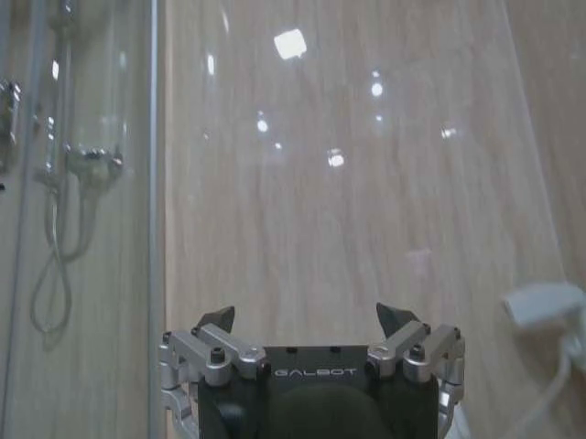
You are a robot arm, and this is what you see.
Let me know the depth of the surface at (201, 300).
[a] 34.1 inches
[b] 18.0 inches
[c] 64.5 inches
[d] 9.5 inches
[a]

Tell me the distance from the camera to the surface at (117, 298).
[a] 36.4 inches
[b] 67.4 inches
[a]

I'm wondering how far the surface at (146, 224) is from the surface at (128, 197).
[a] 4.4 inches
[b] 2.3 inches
[a]

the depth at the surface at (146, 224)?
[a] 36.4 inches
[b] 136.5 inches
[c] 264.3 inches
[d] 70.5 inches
[a]

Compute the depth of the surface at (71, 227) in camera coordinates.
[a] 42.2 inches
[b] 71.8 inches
[a]

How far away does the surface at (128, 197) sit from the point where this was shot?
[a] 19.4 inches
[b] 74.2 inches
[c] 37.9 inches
[c]

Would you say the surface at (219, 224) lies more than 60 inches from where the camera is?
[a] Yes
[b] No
[b]

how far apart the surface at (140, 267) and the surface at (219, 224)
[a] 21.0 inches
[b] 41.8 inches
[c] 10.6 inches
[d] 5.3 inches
[c]

